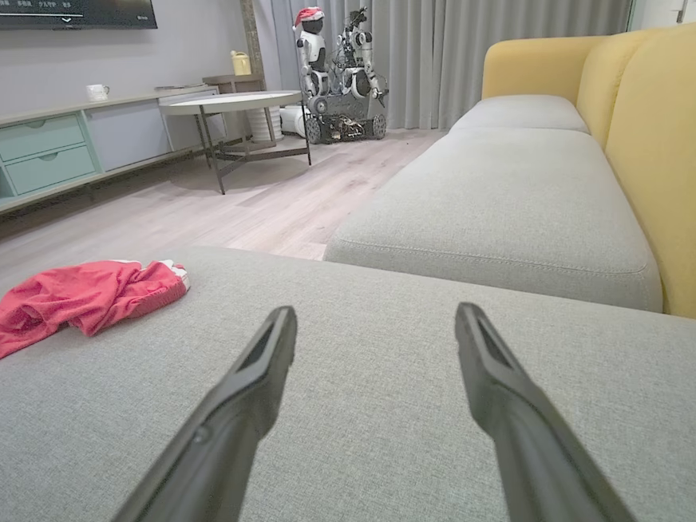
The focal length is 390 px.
more distant: point (270,113) or point (307,226) = point (270,113)
point (430,463) vs point (340,384) farther = point (340,384)
point (30,417) distance from viewpoint = 34 cm
lens-to-point (349,3) distance = 364 cm
point (561,264) camera range = 58 cm
true distance point (30,417) to point (340,384) = 27 cm
point-to-point distance point (349,3)–point (307,226) = 289 cm
